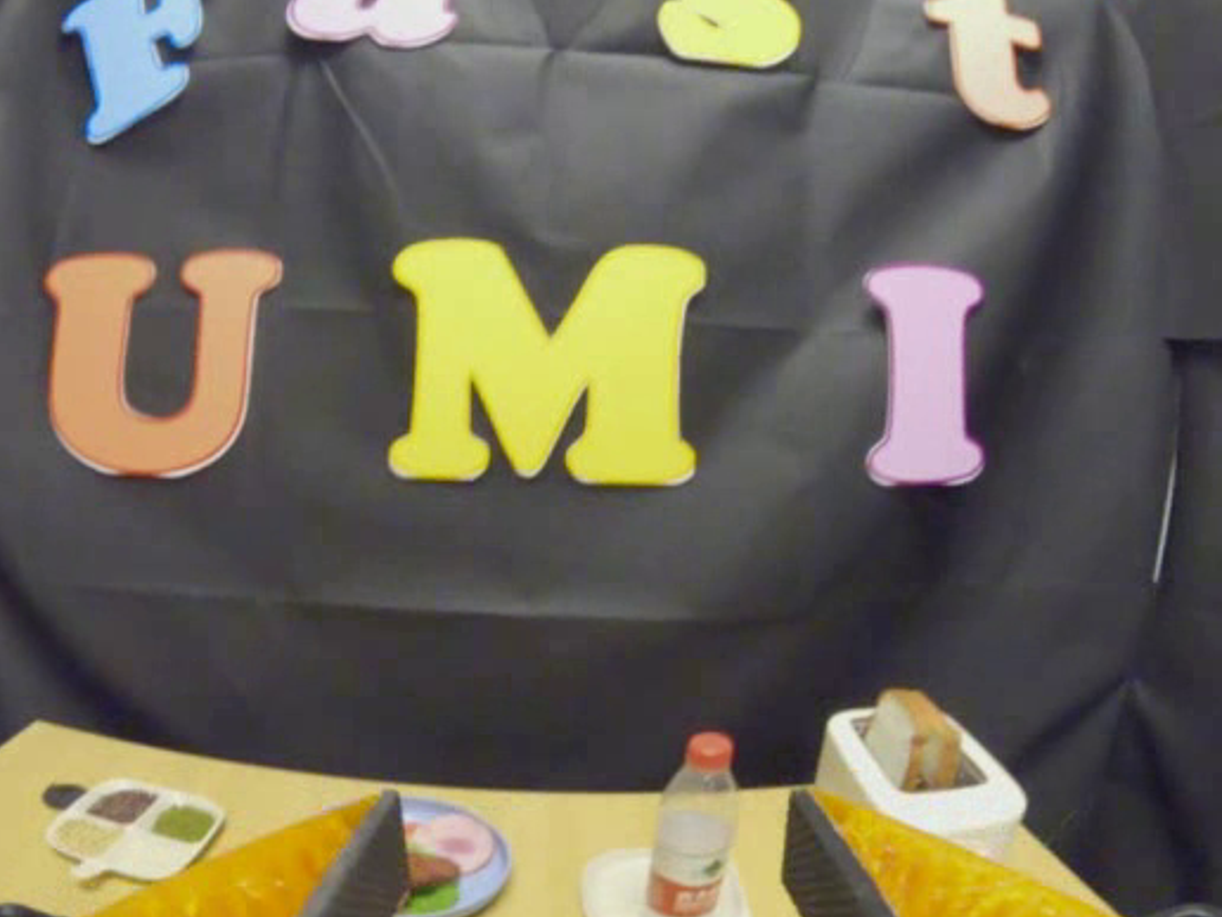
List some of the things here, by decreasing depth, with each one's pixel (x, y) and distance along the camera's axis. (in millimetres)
1. yellow letter: [616, 349], 846 mm
2. orange letter: [91, 413], 792 mm
3. white divided sauce dish: [138, 830], 536 mm
4. bread slice: [910, 740], 519 mm

